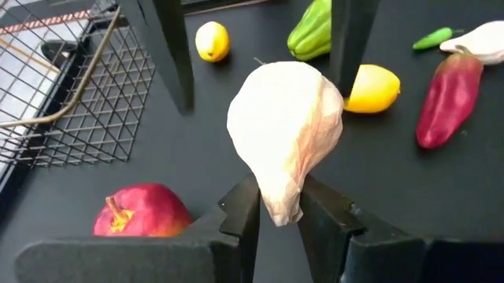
Taking x as the pixel column, increasing rightward, which object would argmax over x return: the red pepper seen at 453,87 or the red apple seen at 144,211?
Answer: the red pepper
Starting at the middle of the photo, does the path to the red apple seen at 144,211 head away from or towards the right border?
Answer: away from
Switching this landscape shot to portrait by rotating it 90 degrees to the right, is the red pepper seen at 453,87 above or below the lemon seen at 213,36?
Answer: below
Cutting away the image from the top down, is the red apple seen at 144,211 gone before the lemon seen at 213,36?
Answer: no
